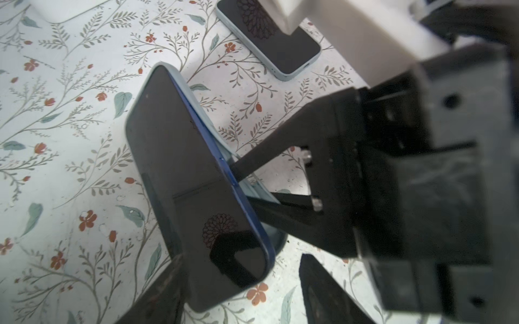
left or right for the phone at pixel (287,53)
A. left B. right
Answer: B. right
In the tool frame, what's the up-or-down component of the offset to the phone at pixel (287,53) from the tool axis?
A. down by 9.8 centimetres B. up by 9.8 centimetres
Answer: B. up by 9.8 centimetres
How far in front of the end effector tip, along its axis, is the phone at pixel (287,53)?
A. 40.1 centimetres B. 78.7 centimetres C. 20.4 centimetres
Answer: C. 20.4 centimetres
